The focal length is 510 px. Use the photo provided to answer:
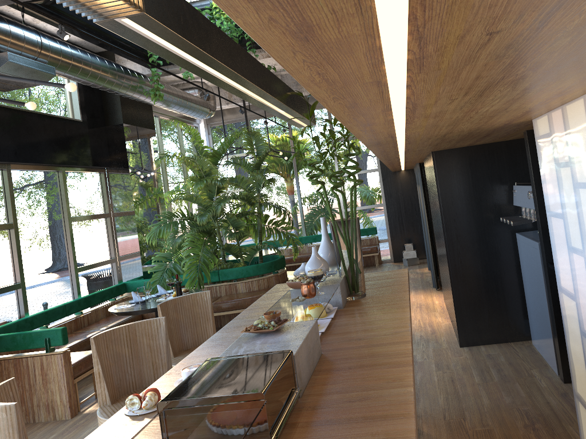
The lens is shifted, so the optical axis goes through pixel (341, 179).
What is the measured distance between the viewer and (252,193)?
828cm

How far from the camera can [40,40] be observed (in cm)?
520

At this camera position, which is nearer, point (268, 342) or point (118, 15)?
point (118, 15)

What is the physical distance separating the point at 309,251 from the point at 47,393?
718 centimetres

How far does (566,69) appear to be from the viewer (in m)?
1.56

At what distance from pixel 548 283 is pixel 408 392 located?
2742mm

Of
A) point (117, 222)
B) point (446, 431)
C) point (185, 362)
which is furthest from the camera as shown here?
point (117, 222)

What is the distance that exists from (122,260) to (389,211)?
571 centimetres

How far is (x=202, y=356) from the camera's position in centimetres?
248

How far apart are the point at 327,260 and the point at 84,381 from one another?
4.20 meters

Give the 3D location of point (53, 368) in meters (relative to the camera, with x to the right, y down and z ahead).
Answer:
(-2.70, 1.78, 4.76)

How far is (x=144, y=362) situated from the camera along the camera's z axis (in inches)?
125

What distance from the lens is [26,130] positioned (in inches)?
244

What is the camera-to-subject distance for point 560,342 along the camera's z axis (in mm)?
4014

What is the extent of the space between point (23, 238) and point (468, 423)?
5445 mm

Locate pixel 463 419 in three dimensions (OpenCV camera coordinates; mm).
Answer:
(878, 1734, 3652)

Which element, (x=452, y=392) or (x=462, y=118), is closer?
(x=462, y=118)

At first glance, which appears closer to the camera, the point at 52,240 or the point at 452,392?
the point at 452,392

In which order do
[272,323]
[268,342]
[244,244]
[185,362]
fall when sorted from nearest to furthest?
[268,342]
[272,323]
[185,362]
[244,244]

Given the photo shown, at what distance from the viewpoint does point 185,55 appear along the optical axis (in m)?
1.82

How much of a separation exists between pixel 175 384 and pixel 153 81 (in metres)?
6.07

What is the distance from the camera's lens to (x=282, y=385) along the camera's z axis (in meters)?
1.62

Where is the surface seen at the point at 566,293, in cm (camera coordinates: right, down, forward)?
(132, 67, 298)
